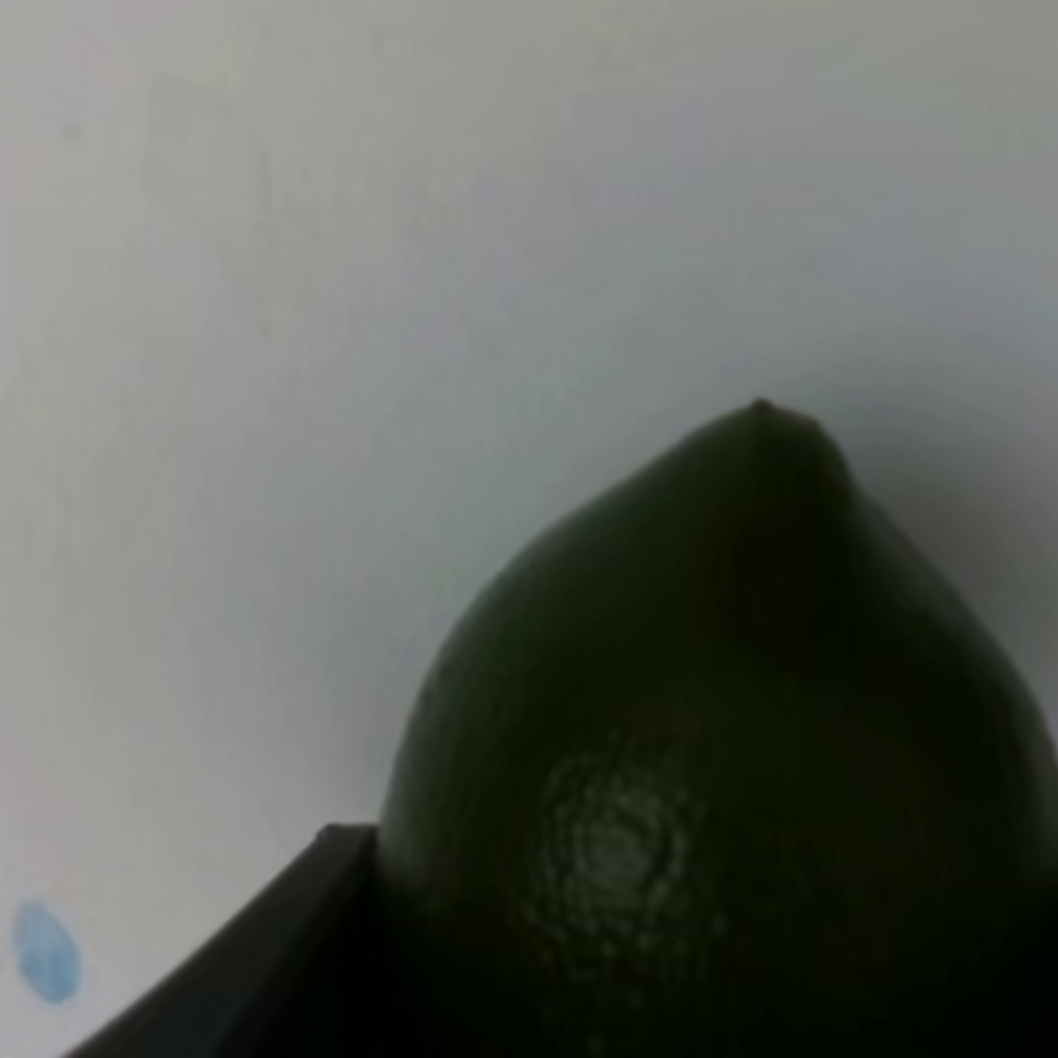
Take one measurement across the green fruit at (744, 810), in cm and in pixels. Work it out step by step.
Physical span ≈ 4.6 cm
Edges: (452, 1013), (989, 641)
Span in the image = √((989 - 452)² + (1013 - 641)²) = 653 px
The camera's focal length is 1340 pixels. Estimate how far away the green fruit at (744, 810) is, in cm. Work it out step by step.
Depth = focal length × physical span / span in the image = 1340 × 4.6 / 653 = 9.4 cm
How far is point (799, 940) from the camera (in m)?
0.085
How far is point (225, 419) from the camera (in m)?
0.150
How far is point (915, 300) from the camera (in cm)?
14.7
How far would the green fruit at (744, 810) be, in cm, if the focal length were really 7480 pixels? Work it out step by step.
Depth = focal length × physical span / span in the image = 7480 × 4.6 / 653 = 52.7 cm
